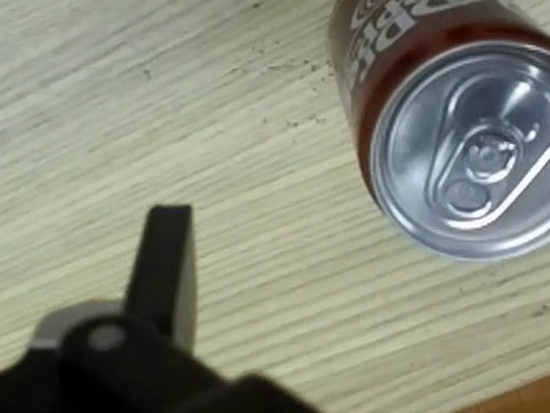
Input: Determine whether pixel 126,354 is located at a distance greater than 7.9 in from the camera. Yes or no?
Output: No.
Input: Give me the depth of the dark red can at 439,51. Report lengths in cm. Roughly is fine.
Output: 20
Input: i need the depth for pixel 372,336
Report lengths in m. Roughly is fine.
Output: 0.36
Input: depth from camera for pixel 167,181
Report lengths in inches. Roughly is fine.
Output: 13
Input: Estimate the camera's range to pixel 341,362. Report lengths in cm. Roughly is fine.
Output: 37
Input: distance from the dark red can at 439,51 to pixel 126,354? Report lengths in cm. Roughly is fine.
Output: 12
